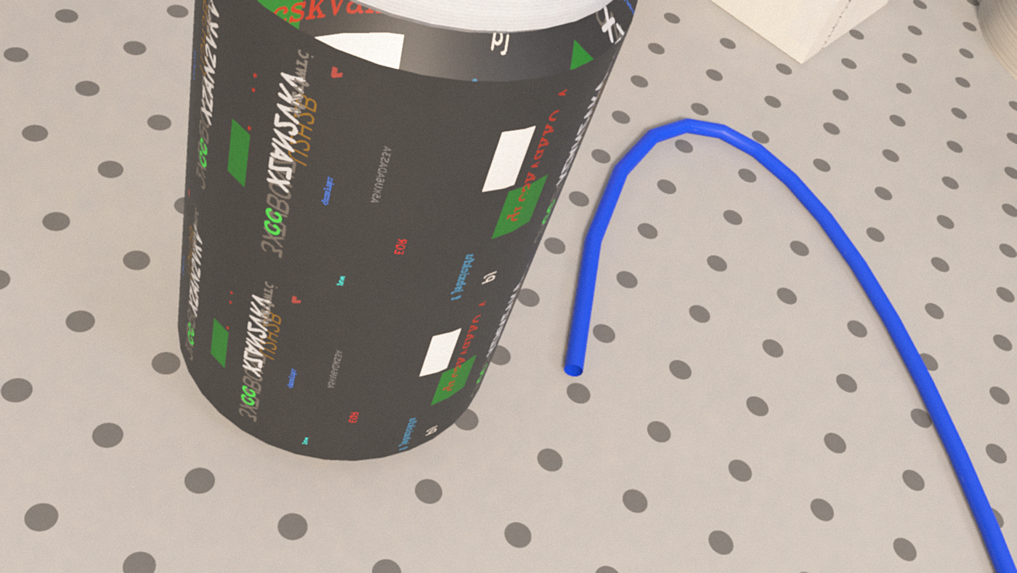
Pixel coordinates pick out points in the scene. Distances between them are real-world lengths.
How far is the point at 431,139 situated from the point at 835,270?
0.20 metres

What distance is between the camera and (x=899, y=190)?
368 mm

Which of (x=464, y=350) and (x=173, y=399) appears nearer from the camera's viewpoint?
(x=464, y=350)

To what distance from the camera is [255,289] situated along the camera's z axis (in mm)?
203

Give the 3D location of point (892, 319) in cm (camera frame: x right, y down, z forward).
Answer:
(11.2, 1.0, 31.8)

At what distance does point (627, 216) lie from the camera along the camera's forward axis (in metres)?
0.32

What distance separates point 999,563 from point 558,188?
15.9cm

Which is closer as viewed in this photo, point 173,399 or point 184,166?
point 173,399

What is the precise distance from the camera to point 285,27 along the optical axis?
16.0cm

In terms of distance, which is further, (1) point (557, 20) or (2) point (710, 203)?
(2) point (710, 203)

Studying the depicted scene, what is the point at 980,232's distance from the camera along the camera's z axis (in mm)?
364

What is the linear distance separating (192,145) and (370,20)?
0.06m

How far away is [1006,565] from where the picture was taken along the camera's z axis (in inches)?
10.65

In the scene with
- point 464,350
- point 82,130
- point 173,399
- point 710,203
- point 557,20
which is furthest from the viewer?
point 710,203

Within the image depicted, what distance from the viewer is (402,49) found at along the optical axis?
15.8 centimetres

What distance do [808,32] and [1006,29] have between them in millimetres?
103

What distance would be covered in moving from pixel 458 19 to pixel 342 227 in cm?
4.5

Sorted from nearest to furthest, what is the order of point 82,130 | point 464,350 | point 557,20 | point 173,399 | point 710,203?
1. point 557,20
2. point 464,350
3. point 173,399
4. point 82,130
5. point 710,203

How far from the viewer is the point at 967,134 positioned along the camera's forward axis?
0.40 metres

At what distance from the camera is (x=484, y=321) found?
219 millimetres

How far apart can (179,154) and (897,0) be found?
12.16 inches

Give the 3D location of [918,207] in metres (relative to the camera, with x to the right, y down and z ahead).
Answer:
(0.137, -0.026, 0.364)

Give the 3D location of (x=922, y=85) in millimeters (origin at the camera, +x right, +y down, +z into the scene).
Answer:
(158, -77, 415)
